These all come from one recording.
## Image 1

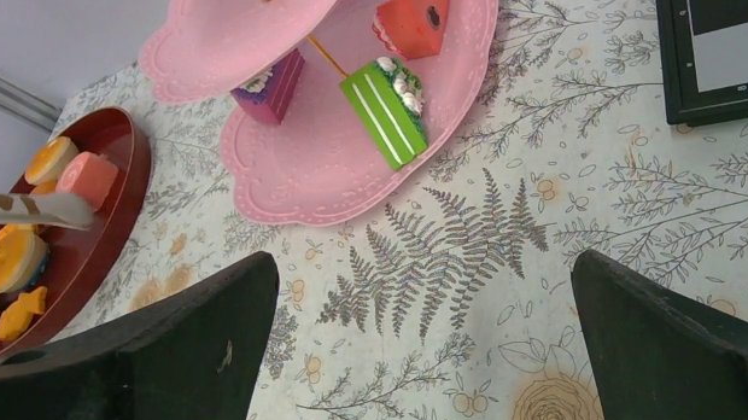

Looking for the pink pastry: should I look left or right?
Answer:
left
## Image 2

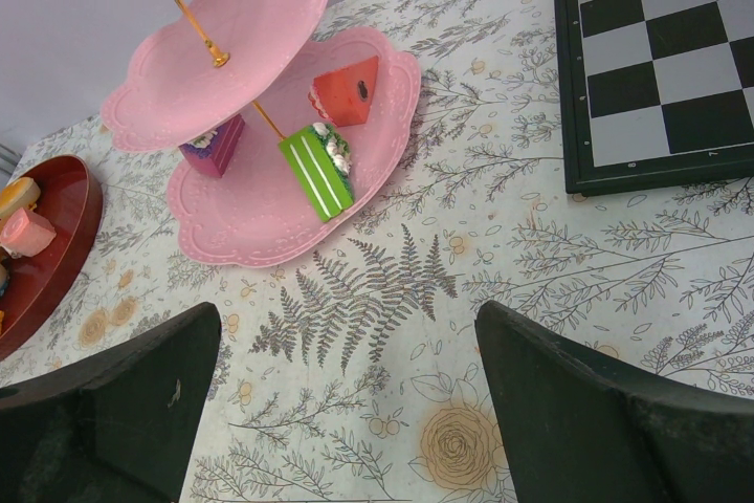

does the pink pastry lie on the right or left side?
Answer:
left
